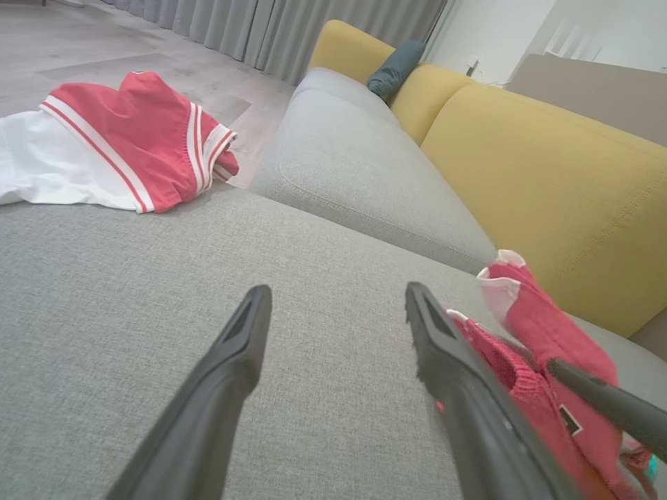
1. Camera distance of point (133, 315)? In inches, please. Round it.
9 inches
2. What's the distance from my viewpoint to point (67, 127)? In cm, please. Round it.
32 centimetres
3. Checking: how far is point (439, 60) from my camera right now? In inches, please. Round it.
109 inches
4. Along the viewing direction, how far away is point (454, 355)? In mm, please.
74 millimetres
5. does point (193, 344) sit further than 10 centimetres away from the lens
yes
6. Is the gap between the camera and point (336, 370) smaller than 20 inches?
yes
